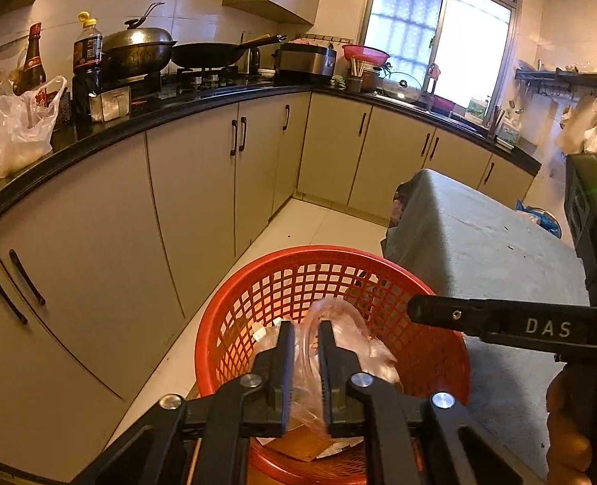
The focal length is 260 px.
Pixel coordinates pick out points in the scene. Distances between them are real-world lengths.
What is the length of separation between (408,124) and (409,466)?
1.496 metres

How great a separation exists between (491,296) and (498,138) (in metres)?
1.824

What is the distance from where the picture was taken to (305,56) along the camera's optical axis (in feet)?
3.886

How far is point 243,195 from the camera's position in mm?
1039

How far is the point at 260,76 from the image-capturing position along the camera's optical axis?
1.271 metres

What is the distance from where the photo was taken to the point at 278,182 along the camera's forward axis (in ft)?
4.452

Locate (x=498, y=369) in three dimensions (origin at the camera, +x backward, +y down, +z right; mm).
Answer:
(-157, 107, 173)

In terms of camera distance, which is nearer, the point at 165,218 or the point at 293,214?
the point at 165,218

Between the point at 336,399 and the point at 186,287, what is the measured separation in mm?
867

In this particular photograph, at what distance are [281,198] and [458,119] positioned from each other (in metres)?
1.390

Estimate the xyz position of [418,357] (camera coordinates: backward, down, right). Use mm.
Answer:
(-204, 104, 110)

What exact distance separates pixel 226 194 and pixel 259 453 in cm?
88.2

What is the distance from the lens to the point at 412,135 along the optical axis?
125.9 centimetres

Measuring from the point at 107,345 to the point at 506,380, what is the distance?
75.9 cm

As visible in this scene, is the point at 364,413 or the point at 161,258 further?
the point at 161,258

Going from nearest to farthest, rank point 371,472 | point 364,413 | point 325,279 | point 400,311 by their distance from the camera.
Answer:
point 371,472, point 364,413, point 400,311, point 325,279

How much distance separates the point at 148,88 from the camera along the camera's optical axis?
0.602 meters

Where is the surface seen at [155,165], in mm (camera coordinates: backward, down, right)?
(-527, -182, -332)

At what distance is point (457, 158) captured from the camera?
1216 mm

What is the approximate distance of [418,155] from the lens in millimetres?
1301

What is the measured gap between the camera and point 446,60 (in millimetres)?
1345

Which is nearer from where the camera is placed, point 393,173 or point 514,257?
point 514,257

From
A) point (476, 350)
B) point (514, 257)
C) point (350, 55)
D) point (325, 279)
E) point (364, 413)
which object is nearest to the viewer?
point (364, 413)
